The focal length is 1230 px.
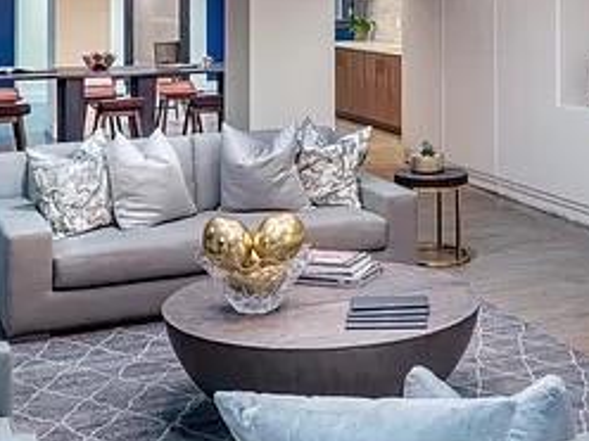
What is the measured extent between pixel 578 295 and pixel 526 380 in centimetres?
161

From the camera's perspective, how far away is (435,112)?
34.3ft

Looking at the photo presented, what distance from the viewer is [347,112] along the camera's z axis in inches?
569

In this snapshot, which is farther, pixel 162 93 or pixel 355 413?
pixel 162 93

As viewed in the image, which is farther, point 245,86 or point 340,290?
point 245,86

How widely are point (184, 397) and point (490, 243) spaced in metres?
3.42

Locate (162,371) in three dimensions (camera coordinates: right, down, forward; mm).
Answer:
(-557, 639, 5215)

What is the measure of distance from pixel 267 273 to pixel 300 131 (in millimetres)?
2224

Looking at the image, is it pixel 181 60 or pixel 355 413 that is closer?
pixel 355 413

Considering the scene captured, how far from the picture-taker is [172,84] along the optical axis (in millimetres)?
12792

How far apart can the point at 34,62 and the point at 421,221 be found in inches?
395

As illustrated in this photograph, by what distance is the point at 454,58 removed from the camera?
10.1 meters

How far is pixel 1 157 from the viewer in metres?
6.38

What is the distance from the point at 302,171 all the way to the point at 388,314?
215 cm

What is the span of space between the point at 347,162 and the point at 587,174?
2411mm

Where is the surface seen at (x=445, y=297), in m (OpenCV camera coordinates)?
(0.59, 0.30, 4.80)

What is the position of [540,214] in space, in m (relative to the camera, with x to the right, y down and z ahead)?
(1.77, -0.04, 8.75)

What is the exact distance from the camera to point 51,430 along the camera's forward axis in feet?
14.9

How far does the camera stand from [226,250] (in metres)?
4.59

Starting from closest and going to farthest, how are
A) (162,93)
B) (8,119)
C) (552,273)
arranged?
(552,273) → (8,119) → (162,93)

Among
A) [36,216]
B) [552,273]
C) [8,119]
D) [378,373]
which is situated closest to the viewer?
[378,373]

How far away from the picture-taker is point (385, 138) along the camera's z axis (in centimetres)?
1292

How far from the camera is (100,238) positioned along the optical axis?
5.88 m
